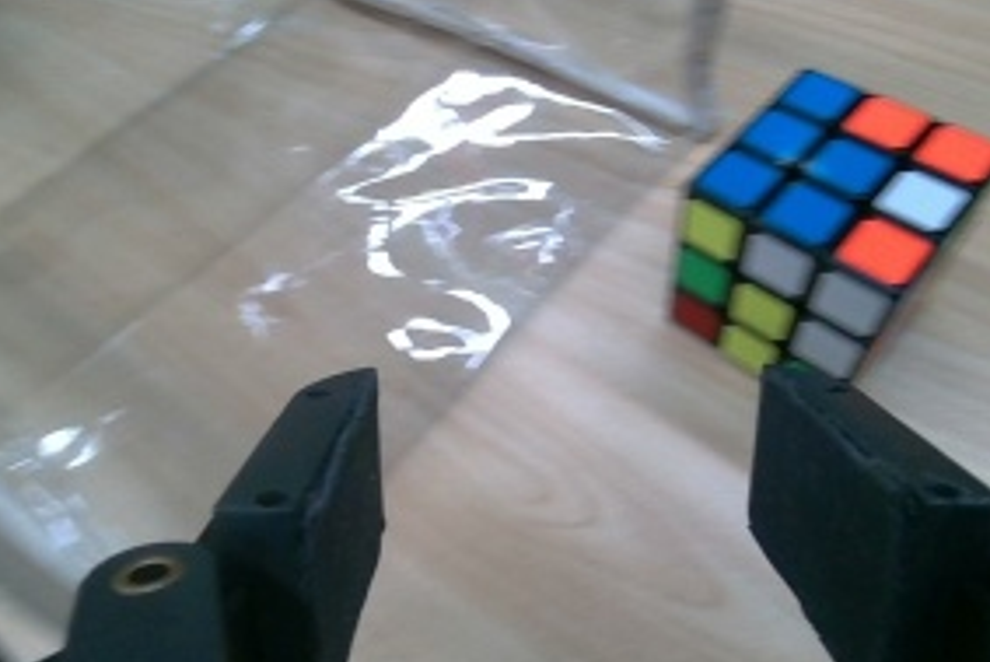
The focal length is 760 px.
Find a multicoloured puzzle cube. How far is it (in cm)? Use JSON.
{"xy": [830, 201], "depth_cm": 17.5}
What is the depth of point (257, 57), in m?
0.32
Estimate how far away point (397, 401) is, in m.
0.23
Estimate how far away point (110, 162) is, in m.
0.30
